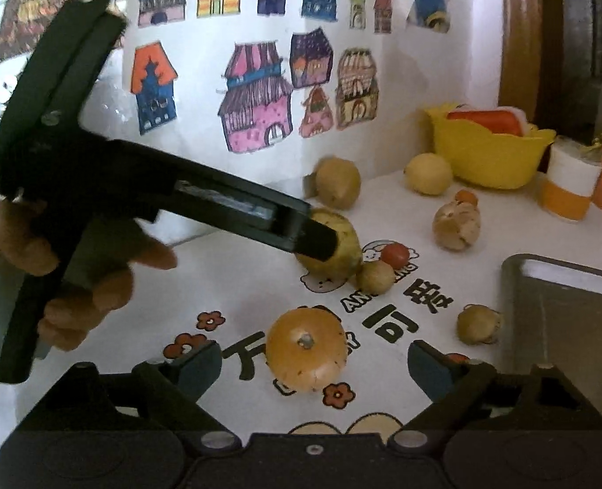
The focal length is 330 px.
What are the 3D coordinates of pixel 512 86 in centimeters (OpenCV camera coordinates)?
(37.2, -29.2, 45.1)

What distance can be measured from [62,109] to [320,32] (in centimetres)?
29.1

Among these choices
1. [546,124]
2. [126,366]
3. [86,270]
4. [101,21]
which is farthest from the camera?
[546,124]

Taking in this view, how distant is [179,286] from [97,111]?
16.9 centimetres

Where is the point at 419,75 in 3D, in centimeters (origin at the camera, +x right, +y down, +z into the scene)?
(17.9, -26.5, 43.7)

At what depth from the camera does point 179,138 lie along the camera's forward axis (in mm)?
278

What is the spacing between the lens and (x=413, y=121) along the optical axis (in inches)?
18.42

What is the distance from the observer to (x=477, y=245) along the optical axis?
1.005ft

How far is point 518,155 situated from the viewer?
0.356 metres

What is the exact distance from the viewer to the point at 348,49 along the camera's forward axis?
1.098 feet

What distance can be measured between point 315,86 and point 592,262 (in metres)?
0.376

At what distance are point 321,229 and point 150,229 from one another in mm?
207

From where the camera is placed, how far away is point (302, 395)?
6.99 inches

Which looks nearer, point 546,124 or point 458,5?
point 458,5

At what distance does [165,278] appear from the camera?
0.275m

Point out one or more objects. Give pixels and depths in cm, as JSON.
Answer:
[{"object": "orange", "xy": [304, 351], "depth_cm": 16.5}]

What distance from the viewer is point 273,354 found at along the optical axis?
17.2 cm
